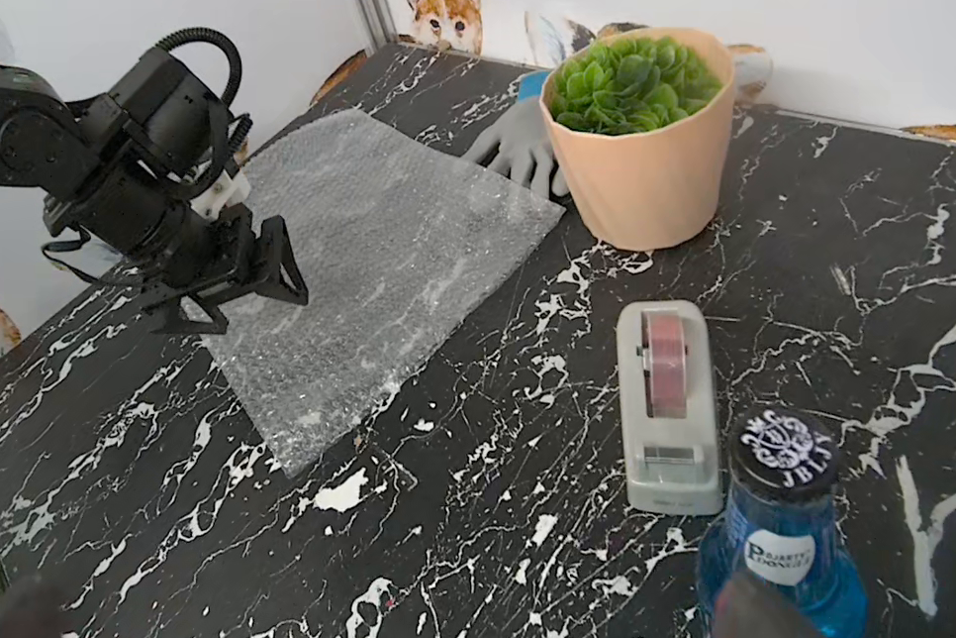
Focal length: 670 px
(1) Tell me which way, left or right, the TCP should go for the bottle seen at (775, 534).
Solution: right
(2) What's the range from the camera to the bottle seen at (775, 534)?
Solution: 0.200 m
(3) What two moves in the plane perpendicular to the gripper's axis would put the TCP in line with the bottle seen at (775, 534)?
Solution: right 0.115 m, then down 0.077 m
